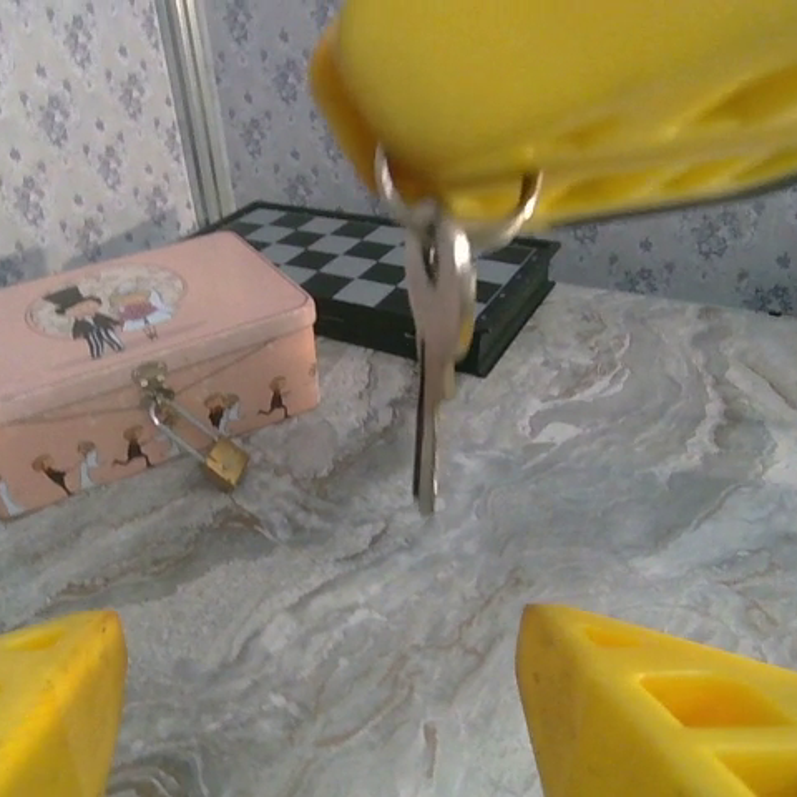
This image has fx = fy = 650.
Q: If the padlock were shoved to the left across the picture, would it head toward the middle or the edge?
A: the edge
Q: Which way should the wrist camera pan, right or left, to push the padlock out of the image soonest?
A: right
